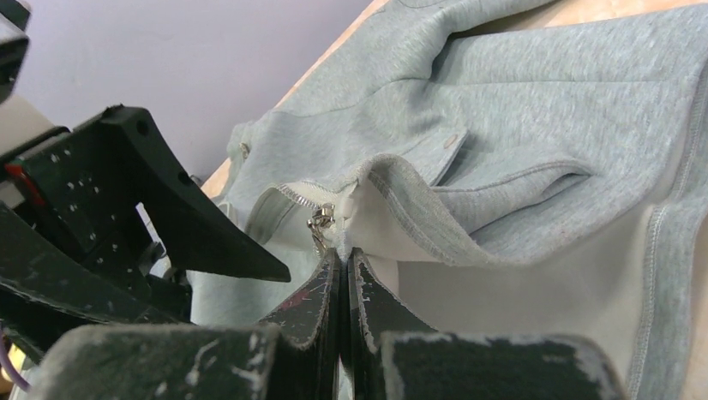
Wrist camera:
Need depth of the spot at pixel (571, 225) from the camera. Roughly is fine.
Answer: 22cm
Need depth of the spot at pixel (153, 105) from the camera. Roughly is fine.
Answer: 63cm
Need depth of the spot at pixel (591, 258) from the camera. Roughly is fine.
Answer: 22cm
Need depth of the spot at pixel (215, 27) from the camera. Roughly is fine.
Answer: 60cm
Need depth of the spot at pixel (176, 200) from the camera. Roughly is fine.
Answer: 20cm
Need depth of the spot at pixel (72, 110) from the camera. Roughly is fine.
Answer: 59cm
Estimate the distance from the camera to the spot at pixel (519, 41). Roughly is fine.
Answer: 32cm
